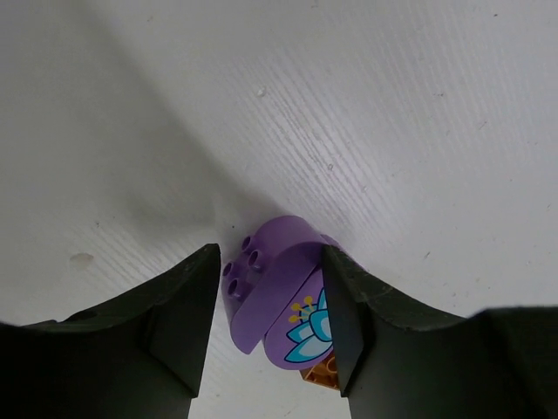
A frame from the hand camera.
quick check: the point at (221, 139) or the point at (450, 143) closer to cam?
Answer:
The point at (221, 139).
How much distance separates the camera from the purple lego @ (270, 301)?
Answer:
Approx. 14.5 centimetres.
For this photo, is the point at (240, 263) or the point at (344, 243) closer to the camera?
Answer:
The point at (240, 263).
How far is the point at (440, 20) from me, looking through this camera?
Answer:
Approx. 15.8 centimetres.
Guess how far the point at (268, 156) is from the lens.
Answer:
Approx. 15.8 centimetres.
From the purple lego @ (270, 301), how far is the point at (268, 156)?
Answer:
Approx. 6.5 centimetres.
What is the distance between the camera and the point at (408, 49)?
Answer:
Approx. 15.8 centimetres.
